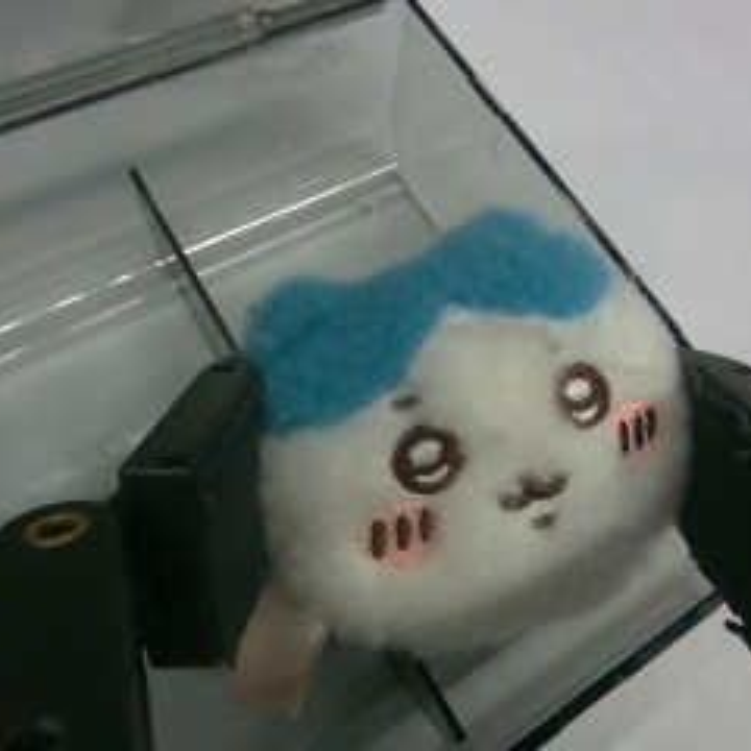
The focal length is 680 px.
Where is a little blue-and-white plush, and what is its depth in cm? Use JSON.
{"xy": [470, 477], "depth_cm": 7.4}
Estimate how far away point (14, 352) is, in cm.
14.0
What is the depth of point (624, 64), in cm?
19.9
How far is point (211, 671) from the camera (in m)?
0.12
